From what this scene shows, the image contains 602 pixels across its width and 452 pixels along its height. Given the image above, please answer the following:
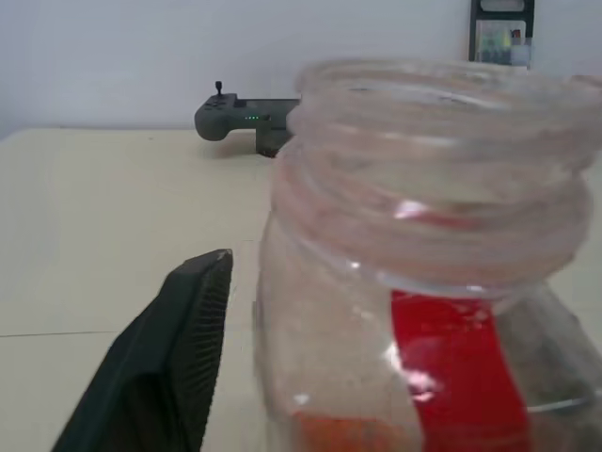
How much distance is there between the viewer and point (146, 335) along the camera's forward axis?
6.4cm

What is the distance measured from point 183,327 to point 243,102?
0.42m

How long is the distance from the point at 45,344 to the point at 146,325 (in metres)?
0.19

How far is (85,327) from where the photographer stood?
216mm

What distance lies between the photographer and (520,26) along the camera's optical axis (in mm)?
475

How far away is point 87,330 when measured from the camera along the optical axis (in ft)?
0.70

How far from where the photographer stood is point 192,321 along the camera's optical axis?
6.8 cm

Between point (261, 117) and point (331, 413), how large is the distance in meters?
0.31

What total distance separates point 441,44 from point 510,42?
8.4 centimetres

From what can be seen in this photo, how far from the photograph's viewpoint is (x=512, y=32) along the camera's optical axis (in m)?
0.47

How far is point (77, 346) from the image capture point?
0.20 metres

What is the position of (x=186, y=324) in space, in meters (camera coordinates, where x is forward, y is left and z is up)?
(0.066, 0.020, -0.017)

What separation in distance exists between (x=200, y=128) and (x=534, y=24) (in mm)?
462

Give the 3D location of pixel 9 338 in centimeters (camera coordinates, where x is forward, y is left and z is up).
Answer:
(20.8, 16.5, -6.2)

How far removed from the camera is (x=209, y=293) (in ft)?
0.25

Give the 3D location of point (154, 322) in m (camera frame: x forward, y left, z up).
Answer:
(0.066, 0.026, -0.017)

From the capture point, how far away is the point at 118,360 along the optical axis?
0.06 metres

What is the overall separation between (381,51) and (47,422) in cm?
49.9
